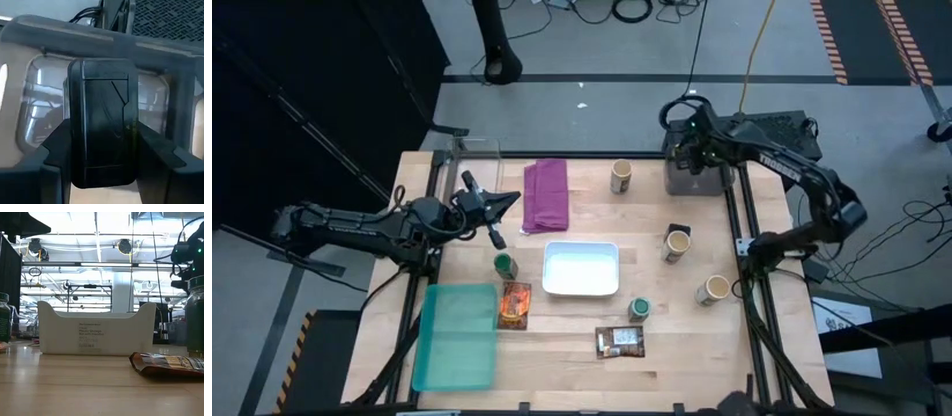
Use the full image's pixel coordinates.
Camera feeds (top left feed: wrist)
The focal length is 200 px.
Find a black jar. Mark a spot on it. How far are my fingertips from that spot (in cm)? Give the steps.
Where the fingertips would meet: at (103, 128), depth ≈ 10.9 cm
Black jar: at (102, 130), depth ≈ 8.6 cm
Ahead = object depth - fingertip depth = 8.6 - 10.9 = -2.3 cm
Right of the fingertips ≈ -0.3 cm
Down from the fingertips ≈ -0.3 cm
Straight-line distance = √(ahead² + right² + down²) = √((-2.3)² + (-0.3)² + (-0.3)²) = 2.3 cm
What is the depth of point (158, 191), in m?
0.067
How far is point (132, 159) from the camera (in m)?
0.086
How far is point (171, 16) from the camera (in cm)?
56.5
